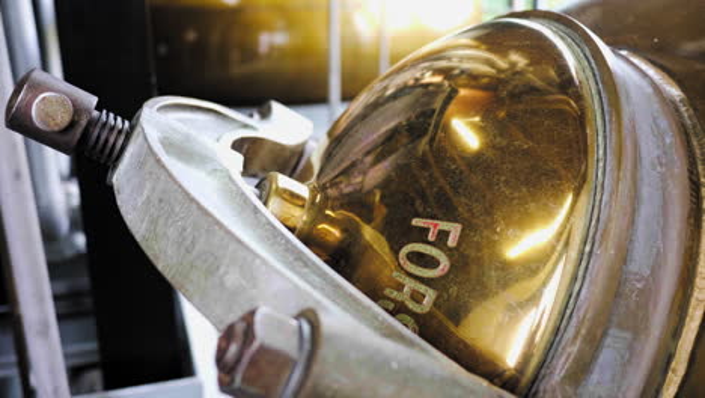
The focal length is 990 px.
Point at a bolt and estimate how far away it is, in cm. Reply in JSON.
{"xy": [65, 118], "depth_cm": 47.6}
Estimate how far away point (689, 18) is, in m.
0.53
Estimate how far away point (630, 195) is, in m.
0.46
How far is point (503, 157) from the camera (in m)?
0.49
